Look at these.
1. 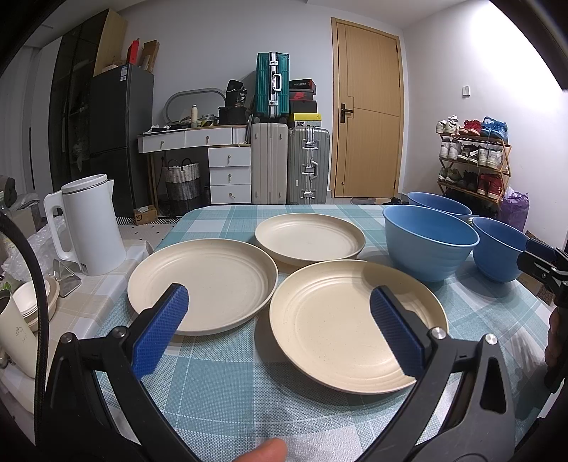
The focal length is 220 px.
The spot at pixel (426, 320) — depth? About 0.21 m.
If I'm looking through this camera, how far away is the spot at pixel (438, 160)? About 2.14 m.
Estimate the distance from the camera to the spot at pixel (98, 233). About 0.42 m.
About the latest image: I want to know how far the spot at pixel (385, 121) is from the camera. About 2.66 m.
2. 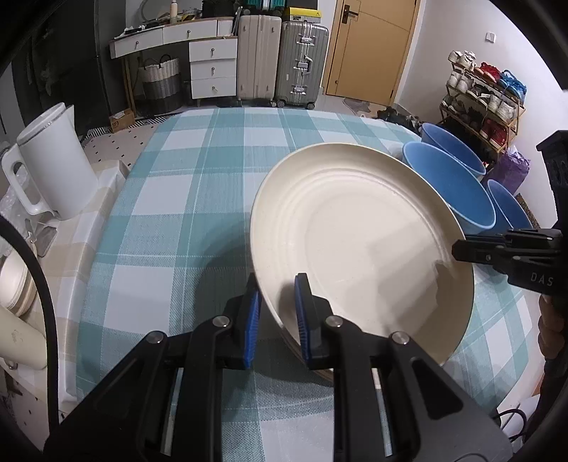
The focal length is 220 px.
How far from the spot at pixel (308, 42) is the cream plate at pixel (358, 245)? About 2.03 m.
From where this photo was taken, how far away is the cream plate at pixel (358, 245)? About 0.17 m.
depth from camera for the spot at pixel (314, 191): About 0.18 m.
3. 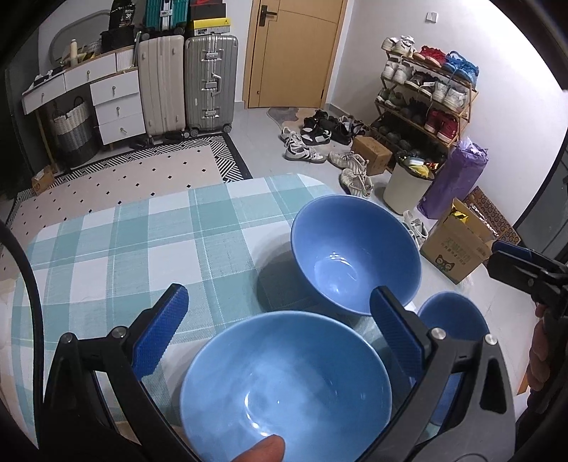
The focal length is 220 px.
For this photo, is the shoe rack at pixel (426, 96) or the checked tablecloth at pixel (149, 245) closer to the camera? The checked tablecloth.
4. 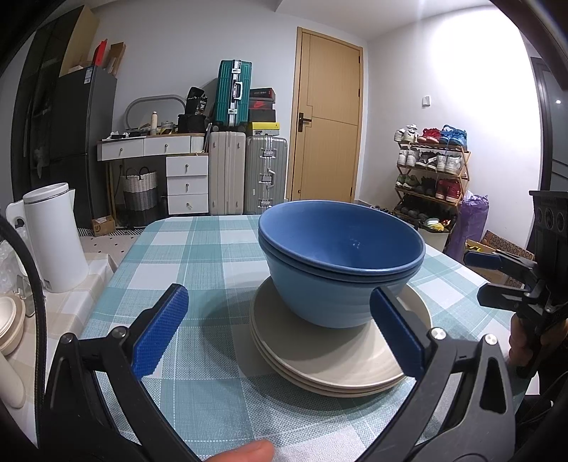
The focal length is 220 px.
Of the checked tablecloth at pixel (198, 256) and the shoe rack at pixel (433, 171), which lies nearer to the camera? The checked tablecloth.
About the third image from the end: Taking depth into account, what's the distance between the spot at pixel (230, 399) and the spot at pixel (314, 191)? About 0.20 m.
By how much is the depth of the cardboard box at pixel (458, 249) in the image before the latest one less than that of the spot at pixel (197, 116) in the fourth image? 0.81 m.
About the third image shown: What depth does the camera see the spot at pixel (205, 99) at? About 1.56 m.
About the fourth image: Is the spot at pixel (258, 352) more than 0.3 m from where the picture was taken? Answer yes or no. No.
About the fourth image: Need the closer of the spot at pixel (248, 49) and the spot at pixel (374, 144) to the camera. The spot at pixel (248, 49).
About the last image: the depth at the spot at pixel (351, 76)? About 2.69 m.
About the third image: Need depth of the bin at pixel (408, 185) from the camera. About 1.25 m.
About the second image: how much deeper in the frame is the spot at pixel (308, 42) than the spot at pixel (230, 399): About 1.28 m.
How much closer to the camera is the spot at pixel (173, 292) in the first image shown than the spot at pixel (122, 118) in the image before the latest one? 1.24 m.
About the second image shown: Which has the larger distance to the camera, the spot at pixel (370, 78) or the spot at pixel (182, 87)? The spot at pixel (370, 78).
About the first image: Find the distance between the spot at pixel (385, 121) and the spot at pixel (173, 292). About 3.39 m.
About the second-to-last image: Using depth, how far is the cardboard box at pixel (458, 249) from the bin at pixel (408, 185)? About 0.55 m.
